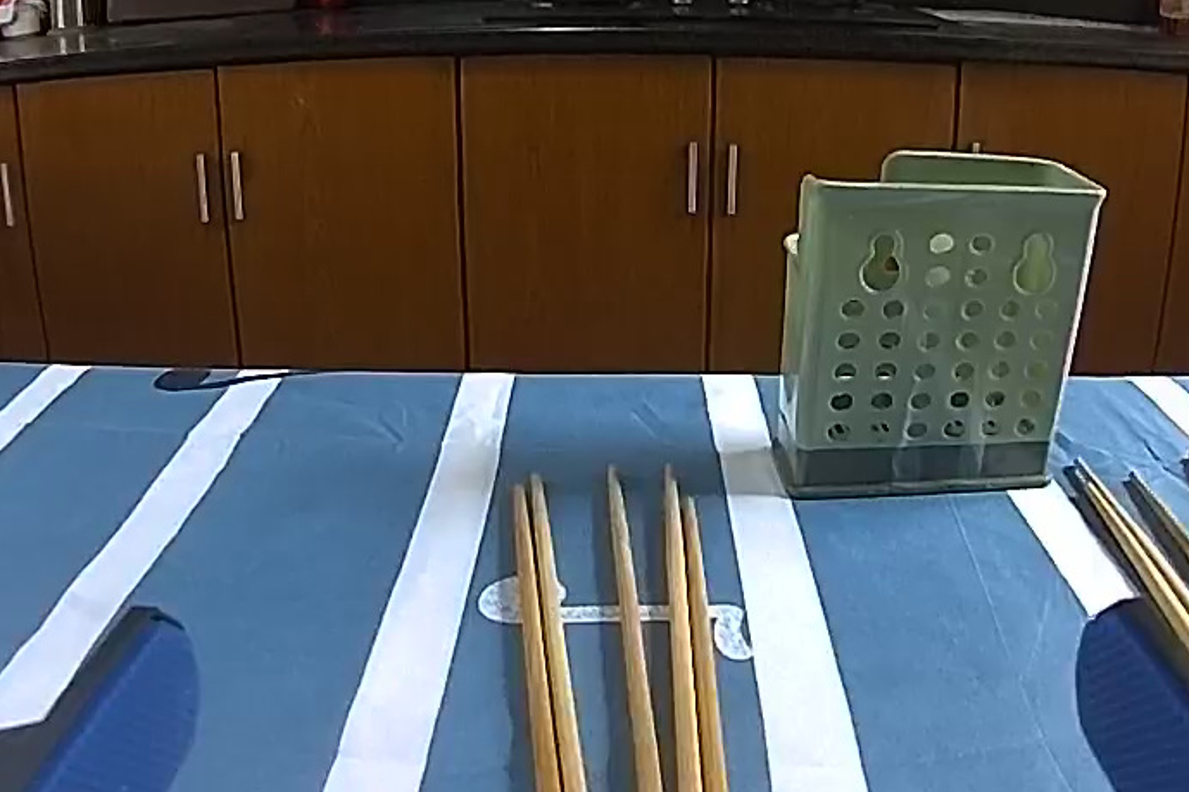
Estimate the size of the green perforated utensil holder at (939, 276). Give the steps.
Actual size ≈ 15.8 cm
Edge pixels: (934, 489), (947, 154)
Size in pixels = √((947 - 934)² + (489 - 154)²) = 335 px
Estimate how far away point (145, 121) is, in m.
1.558
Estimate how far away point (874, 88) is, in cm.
159.2
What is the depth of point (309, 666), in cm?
34.7
